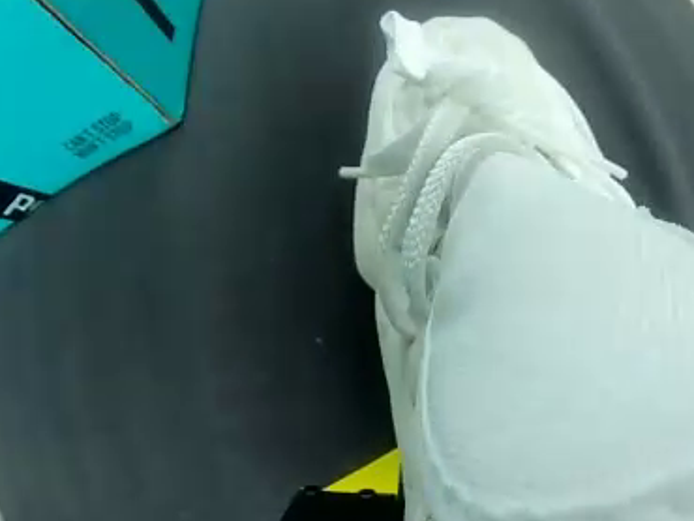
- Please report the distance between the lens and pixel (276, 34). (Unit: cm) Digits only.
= 21.7
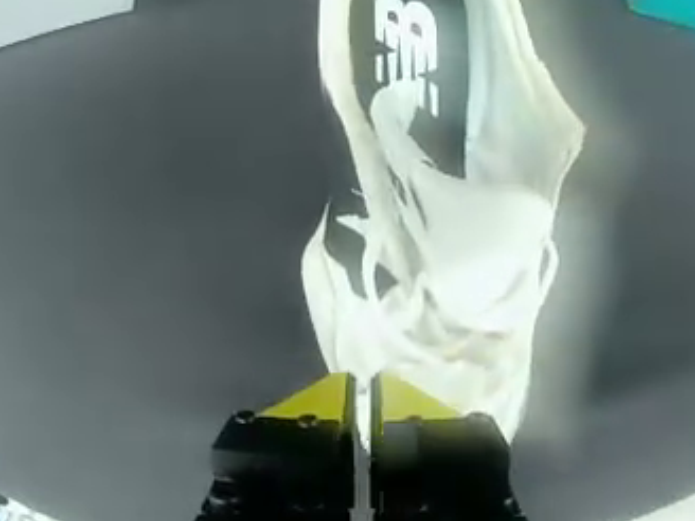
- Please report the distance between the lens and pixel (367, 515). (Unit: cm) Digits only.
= 25.8
